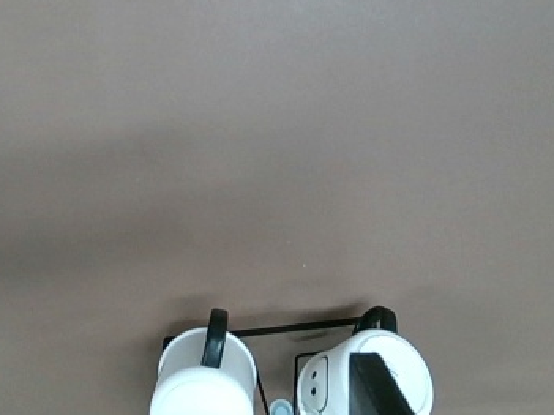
For this image, determine the depth of the point at (486, 93). Report lengths in centimeters. Number only.
61.8
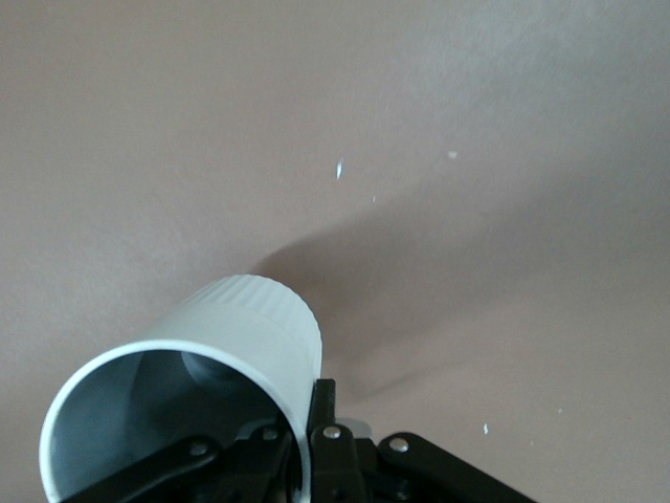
For this image, determine the depth of the point at (310, 366). Report lengths in centimeters. Number only.
14.9
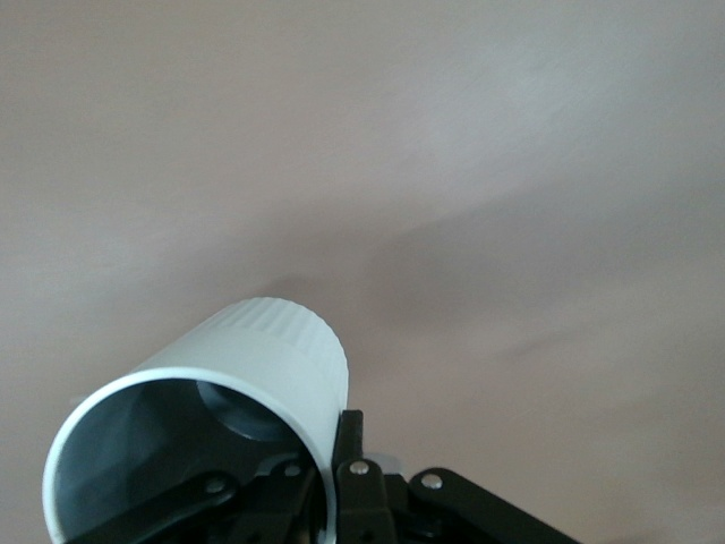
For this image, determine the depth of the point at (75, 329). Report lengths in centimeters. Number only.
34.3
